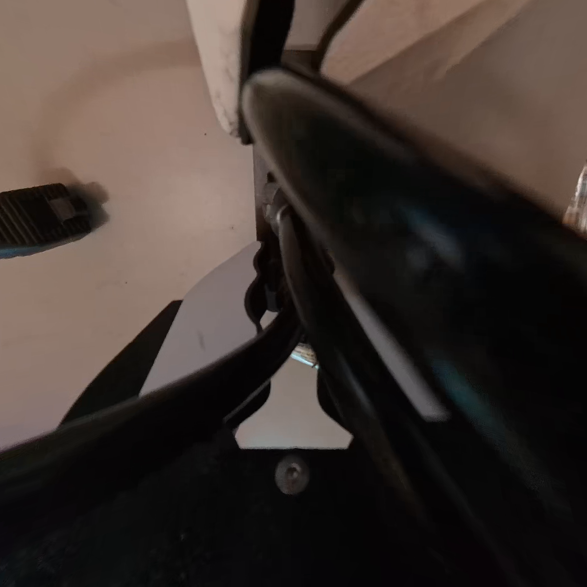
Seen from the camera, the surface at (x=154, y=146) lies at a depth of 14.2 centimetres.
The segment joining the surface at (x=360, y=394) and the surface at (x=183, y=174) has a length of 13.8 centimetres.
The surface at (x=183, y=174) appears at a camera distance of 14.9 centimetres.
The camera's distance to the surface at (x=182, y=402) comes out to 6.6 centimetres.
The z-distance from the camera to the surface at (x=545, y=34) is 11.6 centimetres.
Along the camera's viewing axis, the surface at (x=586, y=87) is 12.5 centimetres out.
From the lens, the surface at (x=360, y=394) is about 6.6 centimetres away.
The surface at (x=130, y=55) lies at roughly 12.3 centimetres from the camera.
